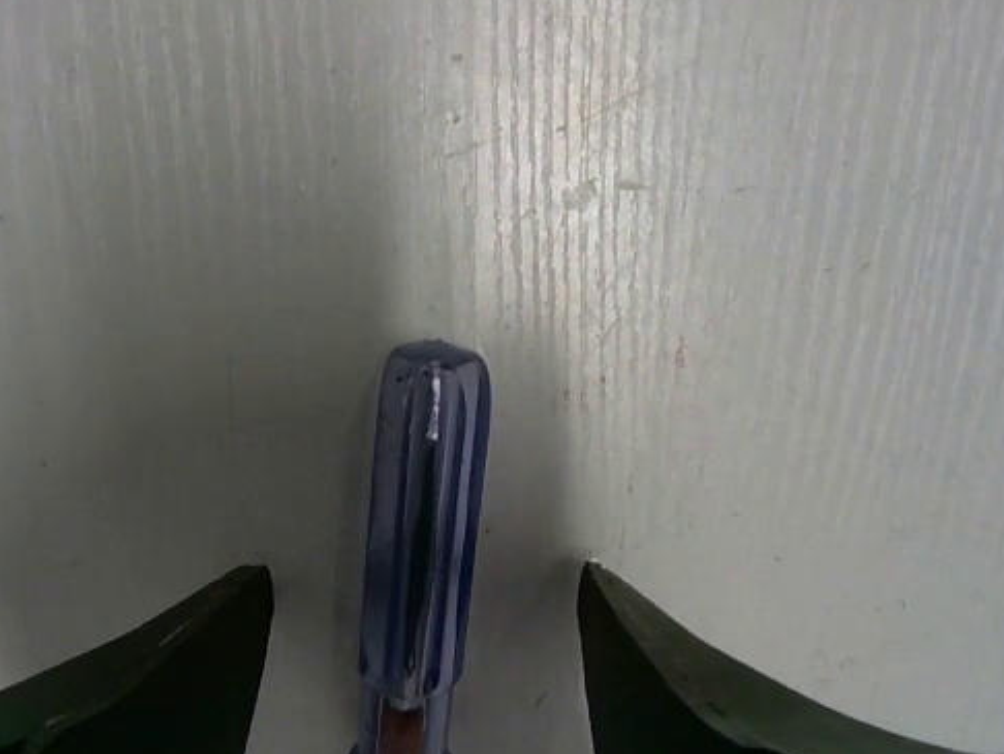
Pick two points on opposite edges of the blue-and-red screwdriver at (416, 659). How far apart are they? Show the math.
True size ≈ 1.8 cm
Opposite edges: (361, 655), (462, 664)
Size in pixels = √((462 - 361)² + (664 - 655)²) = 101 px
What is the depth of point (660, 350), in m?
0.142
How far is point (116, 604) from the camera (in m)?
0.149
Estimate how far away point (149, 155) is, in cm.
12.7
